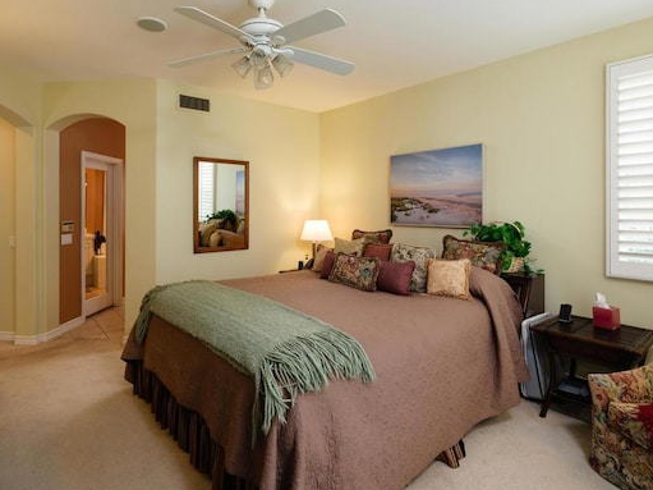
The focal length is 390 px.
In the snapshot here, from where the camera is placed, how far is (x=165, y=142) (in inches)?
149

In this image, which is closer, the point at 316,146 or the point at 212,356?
the point at 212,356

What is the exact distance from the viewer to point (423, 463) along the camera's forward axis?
206 cm

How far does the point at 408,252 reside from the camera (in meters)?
3.39

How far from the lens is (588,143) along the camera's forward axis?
311 centimetres

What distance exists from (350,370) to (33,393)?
266 centimetres

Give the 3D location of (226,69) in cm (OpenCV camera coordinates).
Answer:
(-93, -161, 352)

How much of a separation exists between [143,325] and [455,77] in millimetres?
3504

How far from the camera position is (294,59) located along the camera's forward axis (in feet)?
8.13

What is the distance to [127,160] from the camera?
3824mm

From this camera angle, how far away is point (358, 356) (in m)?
1.85

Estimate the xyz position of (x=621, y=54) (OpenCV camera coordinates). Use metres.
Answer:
(2.08, -1.35, 2.95)

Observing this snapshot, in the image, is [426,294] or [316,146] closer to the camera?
[426,294]

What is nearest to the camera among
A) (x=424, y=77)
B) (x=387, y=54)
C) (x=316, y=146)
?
(x=387, y=54)

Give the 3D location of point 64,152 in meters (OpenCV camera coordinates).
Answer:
(-2.97, -1.04, 4.20)

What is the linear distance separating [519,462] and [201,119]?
391cm

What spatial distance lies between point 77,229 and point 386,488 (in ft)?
14.7

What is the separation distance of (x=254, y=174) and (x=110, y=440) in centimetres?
306

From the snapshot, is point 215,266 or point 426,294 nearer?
point 426,294

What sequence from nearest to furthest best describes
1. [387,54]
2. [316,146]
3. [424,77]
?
[387,54]
[424,77]
[316,146]

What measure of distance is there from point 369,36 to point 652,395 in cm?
283

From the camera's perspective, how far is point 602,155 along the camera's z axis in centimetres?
305

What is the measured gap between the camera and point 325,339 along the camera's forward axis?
6.12ft
